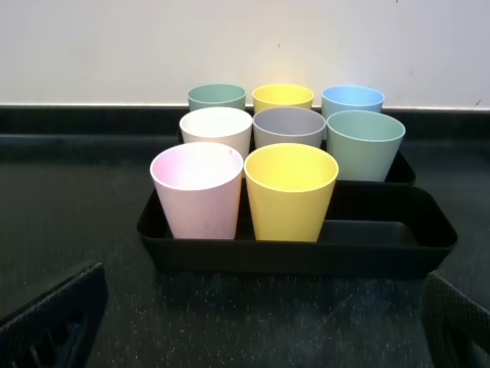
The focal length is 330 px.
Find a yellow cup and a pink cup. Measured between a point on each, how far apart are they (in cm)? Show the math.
Yellow cup: pixel (290, 169), depth ≈ 30.9 cm
Pink cup: pixel (197, 168), depth ≈ 30.6 cm
Offset in the image plane ≈ 8.6 cm
Depth offset = 30.9 − 30.6 = 0.3 cm
Total distance = √(offset in the image plane² + depth offset²) = √(8.6² + 0.3²) = 8.6 cm
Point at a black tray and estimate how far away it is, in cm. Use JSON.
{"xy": [381, 209], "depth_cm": 33.8}
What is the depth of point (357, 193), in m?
0.330
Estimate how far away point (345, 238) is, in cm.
32.6
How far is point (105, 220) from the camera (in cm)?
35.8
